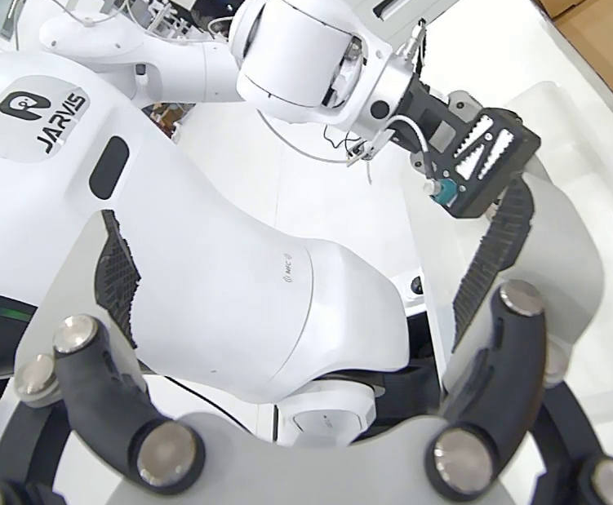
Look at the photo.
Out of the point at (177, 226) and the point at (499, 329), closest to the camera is the point at (499, 329).
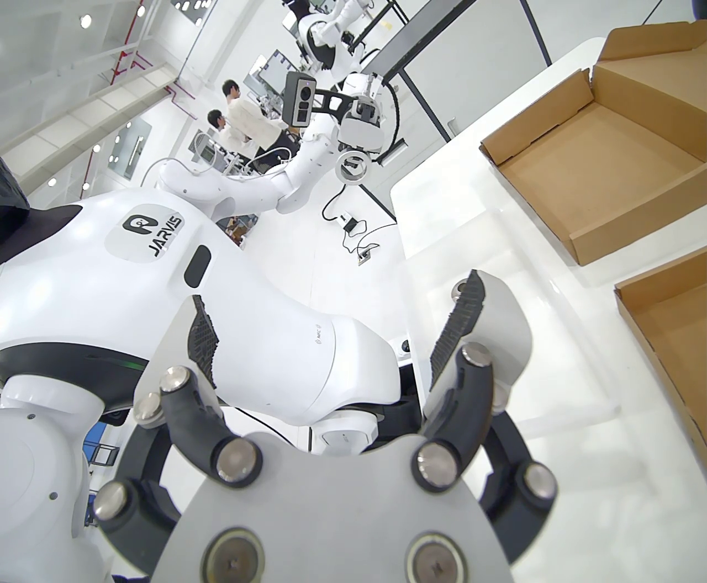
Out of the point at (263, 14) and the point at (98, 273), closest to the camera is the point at (98, 273).
